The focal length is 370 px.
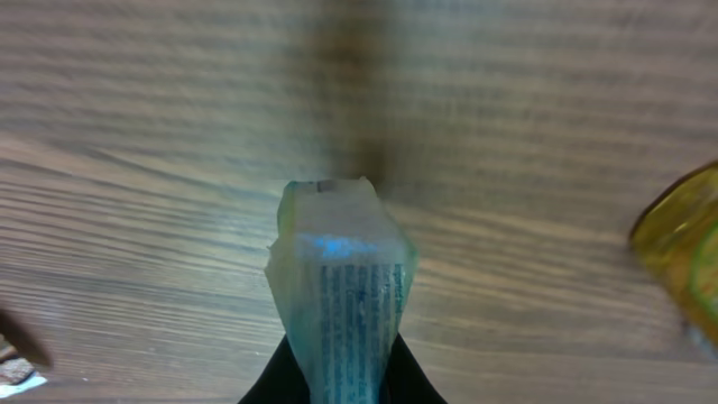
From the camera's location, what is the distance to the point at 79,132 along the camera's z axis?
0.461ft

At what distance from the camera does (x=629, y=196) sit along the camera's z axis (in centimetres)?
15.9

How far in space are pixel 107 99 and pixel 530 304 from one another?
0.706 ft

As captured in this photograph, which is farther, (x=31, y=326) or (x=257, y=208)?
(x=31, y=326)

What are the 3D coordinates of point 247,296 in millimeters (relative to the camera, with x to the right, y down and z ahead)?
(-56, 50, 187)

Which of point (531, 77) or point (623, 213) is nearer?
point (531, 77)

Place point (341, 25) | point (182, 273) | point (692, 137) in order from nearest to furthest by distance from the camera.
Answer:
point (341, 25), point (692, 137), point (182, 273)

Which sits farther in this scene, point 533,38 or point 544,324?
point 544,324

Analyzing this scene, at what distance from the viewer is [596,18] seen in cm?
12.2

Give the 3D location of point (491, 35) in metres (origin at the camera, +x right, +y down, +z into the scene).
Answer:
(0.047, -0.057, 0.125)

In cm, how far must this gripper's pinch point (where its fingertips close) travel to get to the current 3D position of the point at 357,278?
3.1

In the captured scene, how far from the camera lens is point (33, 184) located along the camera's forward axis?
15.2cm

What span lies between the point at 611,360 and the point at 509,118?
17.8 centimetres

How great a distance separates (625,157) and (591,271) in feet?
0.204

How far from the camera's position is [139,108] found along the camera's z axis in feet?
0.446

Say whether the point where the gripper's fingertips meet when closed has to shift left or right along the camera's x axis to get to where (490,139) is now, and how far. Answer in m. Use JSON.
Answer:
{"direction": "right", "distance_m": 0.054}

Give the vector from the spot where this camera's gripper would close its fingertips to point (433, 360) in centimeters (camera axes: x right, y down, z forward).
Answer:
(4.6, 6.1, 12.1)

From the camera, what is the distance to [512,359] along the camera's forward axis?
216 mm

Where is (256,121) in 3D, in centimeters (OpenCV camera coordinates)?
(-3.8, -3.0, 13.9)

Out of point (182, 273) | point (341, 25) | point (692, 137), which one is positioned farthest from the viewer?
point (182, 273)

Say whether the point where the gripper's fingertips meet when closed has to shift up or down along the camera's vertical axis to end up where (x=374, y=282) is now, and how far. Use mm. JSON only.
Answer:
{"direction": "up", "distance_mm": 19}

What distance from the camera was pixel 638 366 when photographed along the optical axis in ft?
0.725

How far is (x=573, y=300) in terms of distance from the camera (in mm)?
191

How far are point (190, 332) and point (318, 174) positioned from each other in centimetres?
12.4

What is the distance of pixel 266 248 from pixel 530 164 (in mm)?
122

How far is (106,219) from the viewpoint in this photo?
161 millimetres

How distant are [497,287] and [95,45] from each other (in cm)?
20.0
